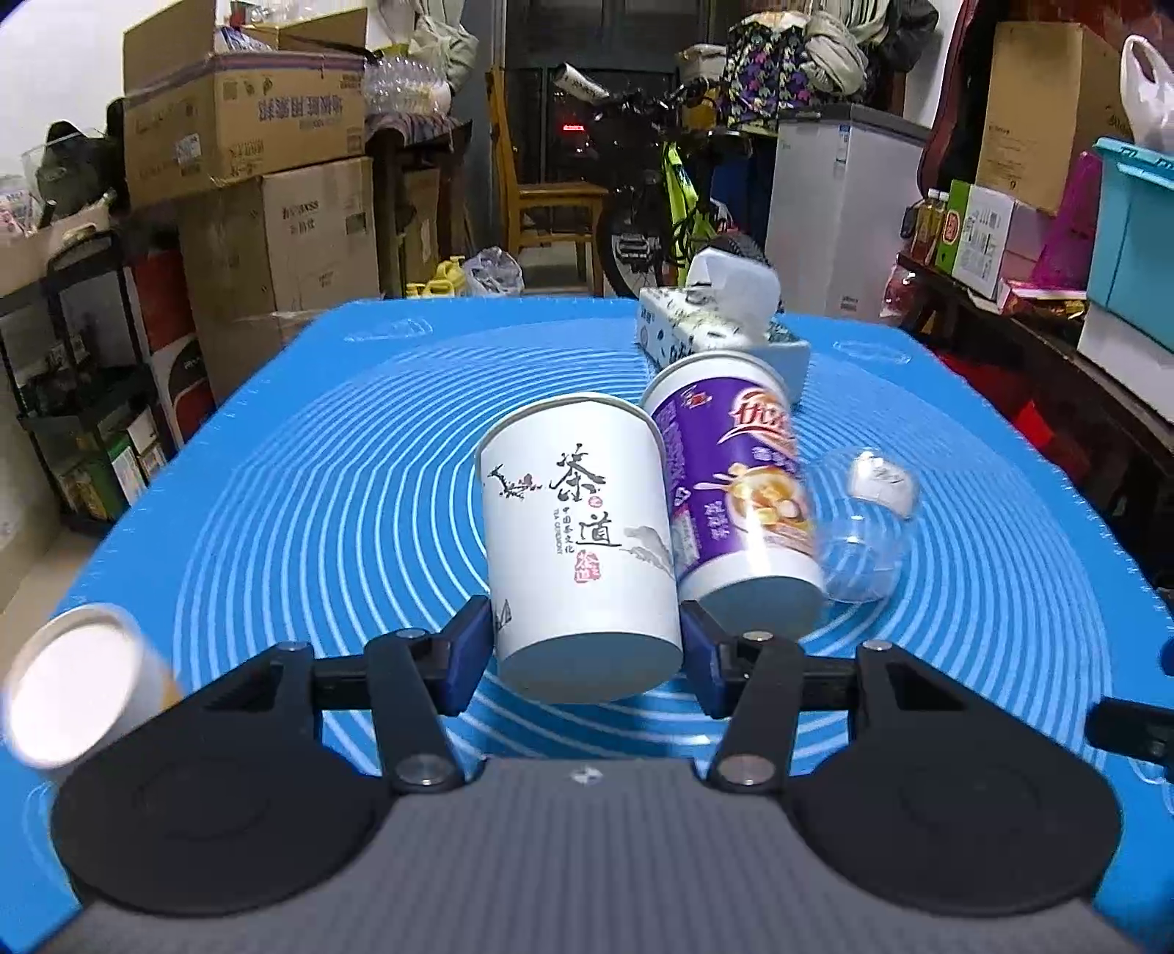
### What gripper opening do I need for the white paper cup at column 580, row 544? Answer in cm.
4.9 centimeters

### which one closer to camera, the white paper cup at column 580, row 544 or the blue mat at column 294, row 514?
The white paper cup is closer to the camera.

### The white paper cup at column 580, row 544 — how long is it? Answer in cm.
8.6 centimeters.

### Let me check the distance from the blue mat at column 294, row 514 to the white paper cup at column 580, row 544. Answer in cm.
It comes to 19.7 centimeters.

